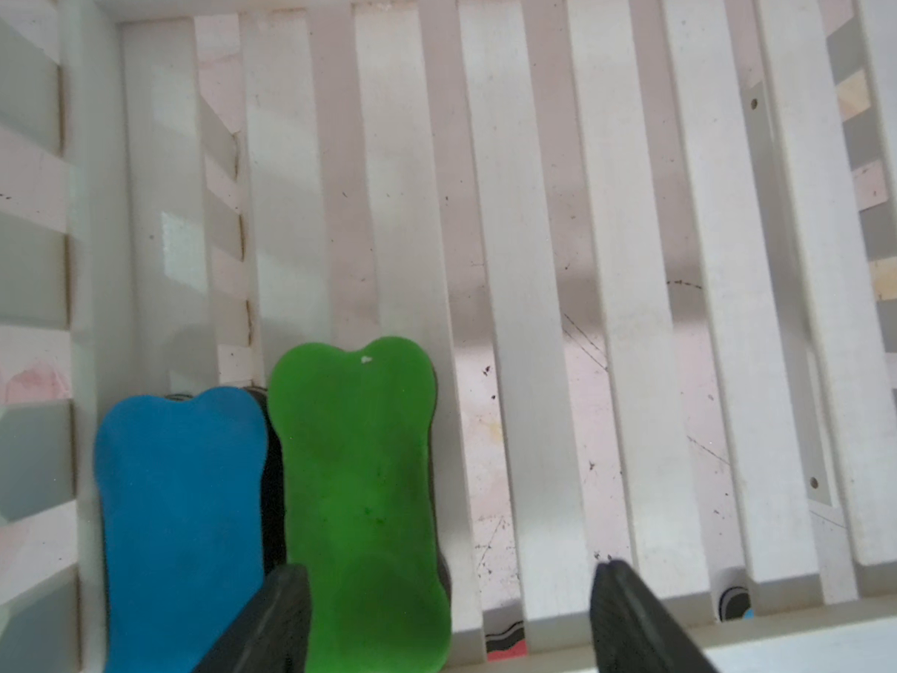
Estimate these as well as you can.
Relative to where the jaws point in the wrist view, the green eraser near (x=349, y=402) is 1.9 centimeters up.
The left-right offset of the green eraser near (x=349, y=402) with respect to the end effector is 2.3 centimeters left.
Projected onto the approach axis, the distance from the fingertips to the green eraser near (x=349, y=402) comes to 3.0 centimeters.
